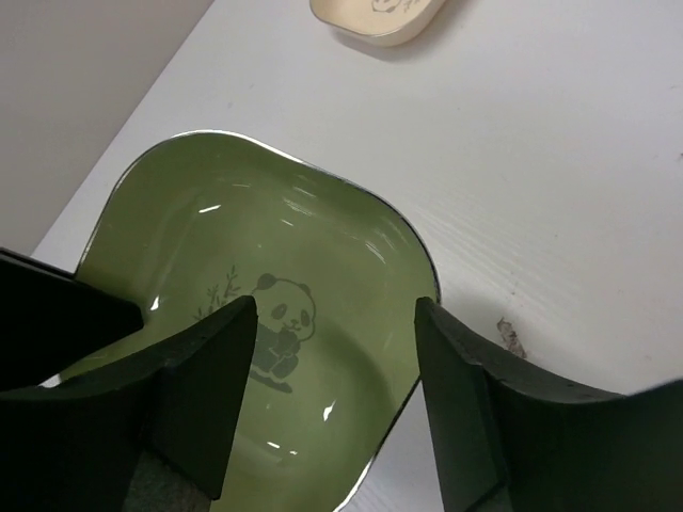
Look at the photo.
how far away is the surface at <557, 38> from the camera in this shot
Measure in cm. Around 33.4 centimetres.
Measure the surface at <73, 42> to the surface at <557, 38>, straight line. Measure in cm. Roughly 51.2 centimetres in a straight line.
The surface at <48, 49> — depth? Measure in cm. I'd say 46.5 centimetres.
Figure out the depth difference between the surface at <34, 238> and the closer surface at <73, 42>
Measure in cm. 8.2 centimetres.
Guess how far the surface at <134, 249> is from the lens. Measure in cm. 18.7 centimetres.
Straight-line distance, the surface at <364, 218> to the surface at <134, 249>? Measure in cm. approx 10.4 centimetres
